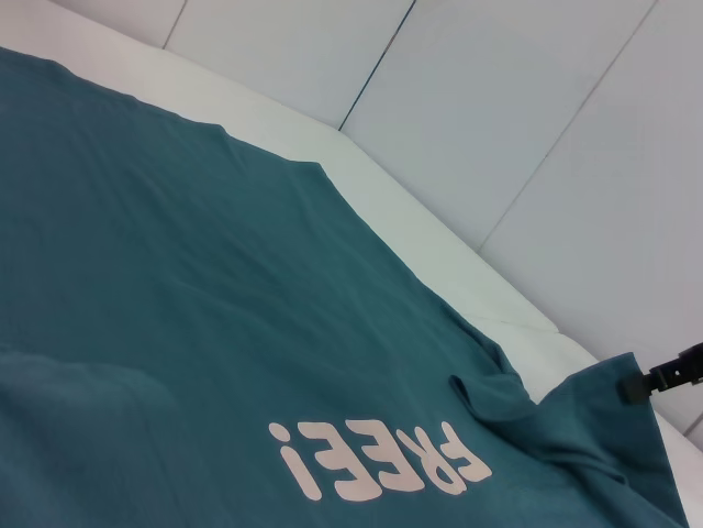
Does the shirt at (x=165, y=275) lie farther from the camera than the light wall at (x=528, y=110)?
nope
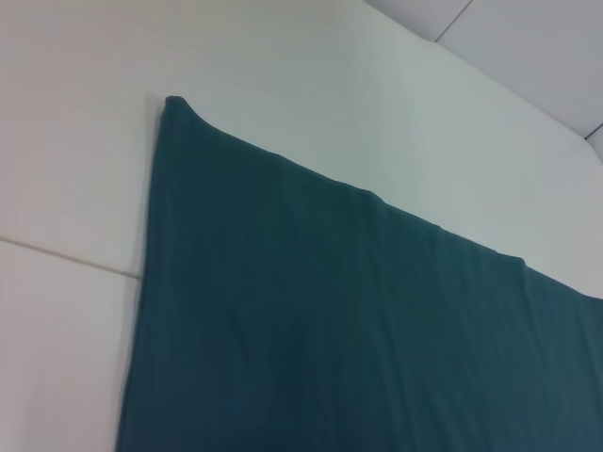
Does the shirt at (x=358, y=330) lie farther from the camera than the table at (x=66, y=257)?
yep
